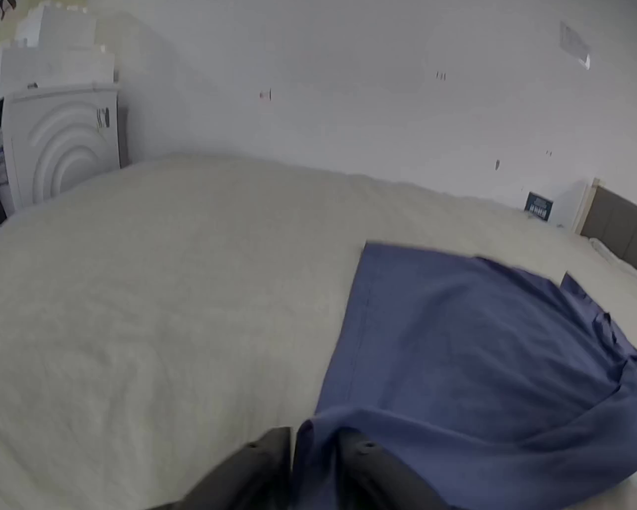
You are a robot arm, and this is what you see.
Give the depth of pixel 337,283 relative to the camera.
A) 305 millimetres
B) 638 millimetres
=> A
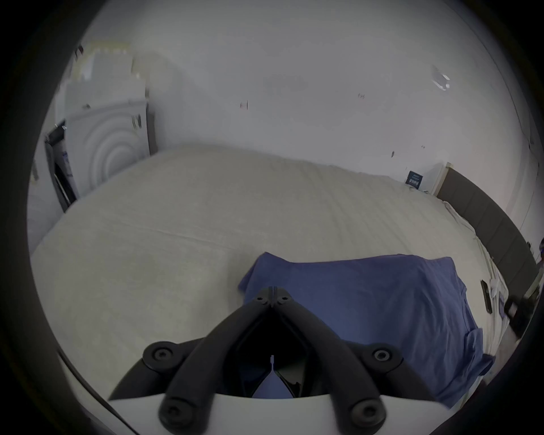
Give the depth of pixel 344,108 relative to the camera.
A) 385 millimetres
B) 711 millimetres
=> B
